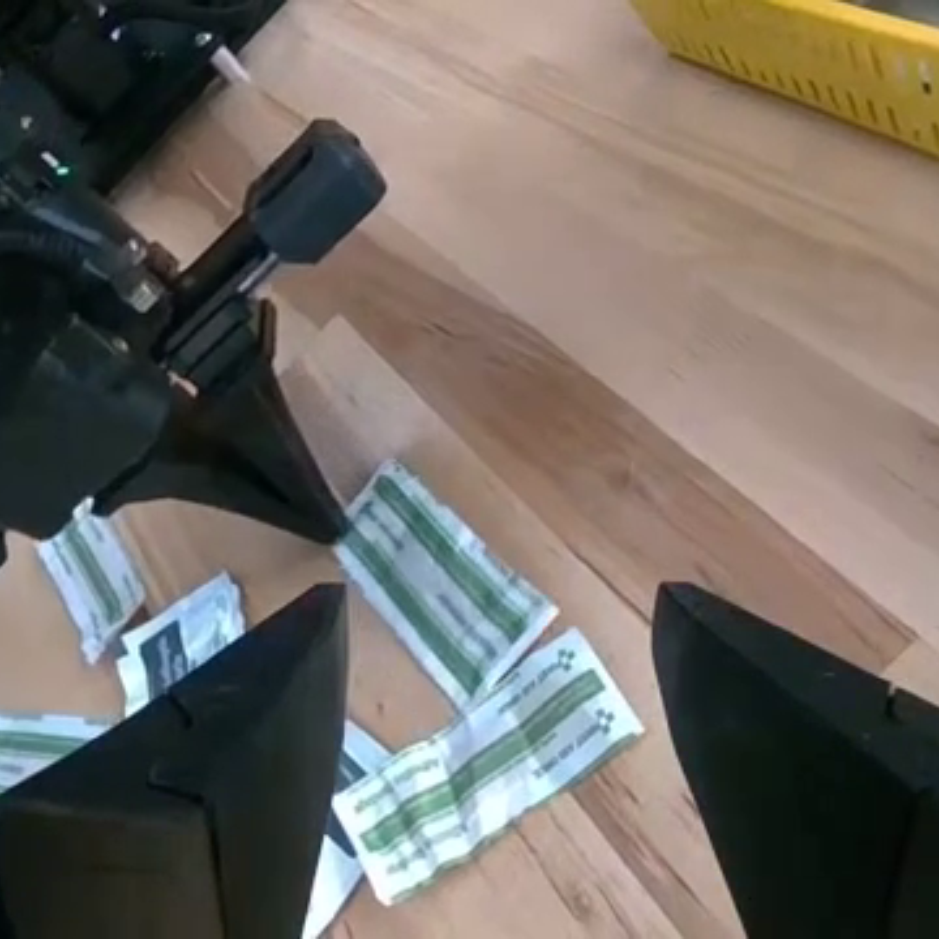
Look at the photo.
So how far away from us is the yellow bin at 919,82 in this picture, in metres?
0.210 metres.
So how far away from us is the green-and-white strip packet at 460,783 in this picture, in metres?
0.233 metres.
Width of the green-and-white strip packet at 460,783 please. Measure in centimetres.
3.0 centimetres.
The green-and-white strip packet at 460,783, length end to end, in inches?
3.4 inches.
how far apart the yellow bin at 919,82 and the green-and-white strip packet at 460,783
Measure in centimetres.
21.8 centimetres.
